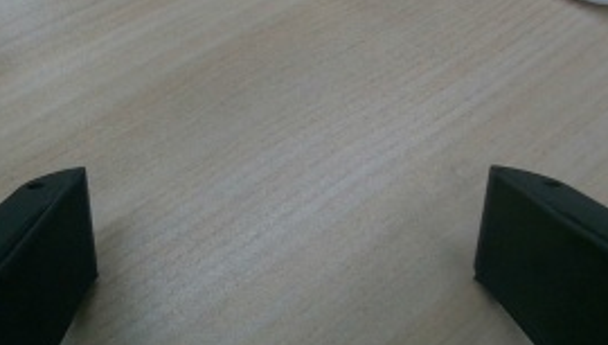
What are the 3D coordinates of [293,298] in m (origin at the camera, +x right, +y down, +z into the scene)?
(-0.003, 0.027, 0.106)

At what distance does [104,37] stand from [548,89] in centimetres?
12.4

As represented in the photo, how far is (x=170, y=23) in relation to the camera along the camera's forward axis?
13.8 centimetres

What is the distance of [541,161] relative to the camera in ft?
0.426

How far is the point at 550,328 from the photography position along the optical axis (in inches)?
3.01

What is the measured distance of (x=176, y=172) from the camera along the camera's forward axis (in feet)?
0.381

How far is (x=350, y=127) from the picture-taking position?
0.128 m

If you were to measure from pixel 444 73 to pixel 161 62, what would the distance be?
0.079 metres

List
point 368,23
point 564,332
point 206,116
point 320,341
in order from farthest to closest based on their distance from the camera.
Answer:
1. point 368,23
2. point 206,116
3. point 320,341
4. point 564,332

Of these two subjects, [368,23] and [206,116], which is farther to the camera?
[368,23]

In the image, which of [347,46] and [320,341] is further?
[347,46]

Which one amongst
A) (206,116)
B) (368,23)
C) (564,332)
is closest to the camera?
(564,332)

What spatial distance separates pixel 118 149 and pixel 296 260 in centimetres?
5.1

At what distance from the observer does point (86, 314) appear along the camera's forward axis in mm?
98

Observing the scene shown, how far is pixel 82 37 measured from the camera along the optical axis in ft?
0.432

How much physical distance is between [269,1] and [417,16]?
4.5 centimetres

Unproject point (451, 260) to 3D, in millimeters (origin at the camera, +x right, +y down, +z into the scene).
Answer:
(32, 20, 114)

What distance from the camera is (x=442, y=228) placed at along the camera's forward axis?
11.8cm

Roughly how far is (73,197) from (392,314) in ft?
0.226

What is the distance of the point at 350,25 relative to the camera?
14.5 centimetres

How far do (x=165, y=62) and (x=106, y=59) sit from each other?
16mm

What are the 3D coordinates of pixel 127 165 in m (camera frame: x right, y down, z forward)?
(-0.043, -0.002, 0.115)
